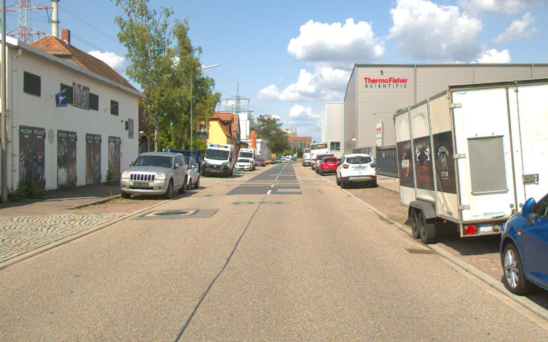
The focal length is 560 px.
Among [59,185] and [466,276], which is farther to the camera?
[59,185]

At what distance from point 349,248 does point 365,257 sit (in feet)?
3.14

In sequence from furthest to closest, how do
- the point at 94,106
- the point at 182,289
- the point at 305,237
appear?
the point at 94,106, the point at 305,237, the point at 182,289

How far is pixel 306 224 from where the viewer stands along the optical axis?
13384mm

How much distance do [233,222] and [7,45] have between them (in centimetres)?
866

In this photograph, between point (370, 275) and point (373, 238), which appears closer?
point (370, 275)

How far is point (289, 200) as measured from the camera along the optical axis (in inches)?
801

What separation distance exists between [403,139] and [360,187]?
16451mm

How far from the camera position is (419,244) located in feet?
34.8

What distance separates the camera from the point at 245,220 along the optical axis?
1411 cm

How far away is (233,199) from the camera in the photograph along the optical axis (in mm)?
21294

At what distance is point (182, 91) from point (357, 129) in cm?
2366

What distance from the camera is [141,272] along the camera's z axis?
8.07 meters

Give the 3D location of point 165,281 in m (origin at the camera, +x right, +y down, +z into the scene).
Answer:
(-1.39, 1.35, 7.37)

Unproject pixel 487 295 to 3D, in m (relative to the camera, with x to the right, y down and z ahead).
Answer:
(2.55, 1.41, 6.64)

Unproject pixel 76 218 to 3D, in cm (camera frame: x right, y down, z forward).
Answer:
(-509, 116, 1485)

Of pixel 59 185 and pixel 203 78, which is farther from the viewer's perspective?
pixel 203 78

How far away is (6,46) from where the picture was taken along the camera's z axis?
55.3ft

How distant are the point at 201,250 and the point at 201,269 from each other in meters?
1.74

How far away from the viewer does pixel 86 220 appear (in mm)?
14438

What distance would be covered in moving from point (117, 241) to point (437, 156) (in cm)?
637

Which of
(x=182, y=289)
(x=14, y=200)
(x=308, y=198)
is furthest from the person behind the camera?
(x=308, y=198)

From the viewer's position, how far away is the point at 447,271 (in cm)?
803
